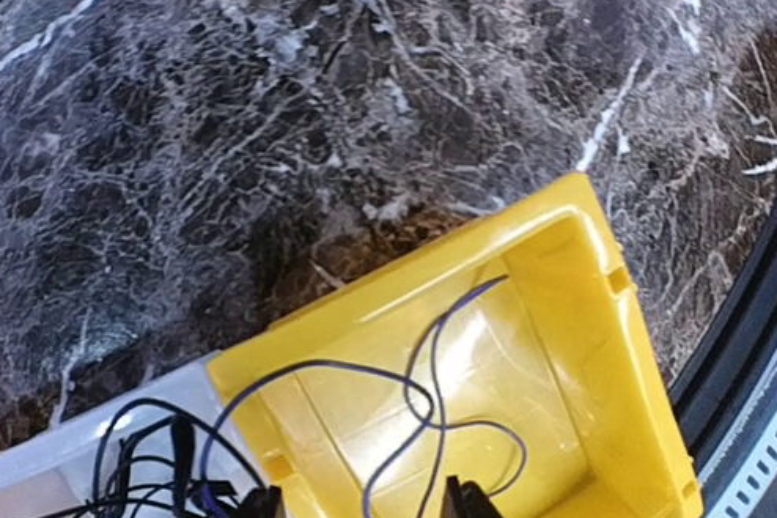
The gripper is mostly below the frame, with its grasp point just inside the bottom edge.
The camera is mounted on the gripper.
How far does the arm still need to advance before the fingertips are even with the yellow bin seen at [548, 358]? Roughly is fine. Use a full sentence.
For the fingertips to be even with the yellow bin seen at [548, 358], the arm must advance 5 in.
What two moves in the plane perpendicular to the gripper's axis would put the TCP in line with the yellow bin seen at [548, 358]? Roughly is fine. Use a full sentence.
The alignment correction needed for the yellow bin seen at [548, 358] in the gripper frame is 3 in to the right and 2 in down.
